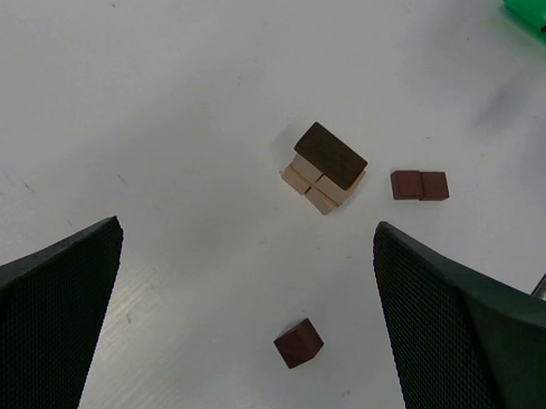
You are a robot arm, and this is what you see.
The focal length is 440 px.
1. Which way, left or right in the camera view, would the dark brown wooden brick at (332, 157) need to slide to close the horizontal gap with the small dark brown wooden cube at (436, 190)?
right
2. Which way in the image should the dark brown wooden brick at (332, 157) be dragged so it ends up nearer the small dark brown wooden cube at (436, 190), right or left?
right
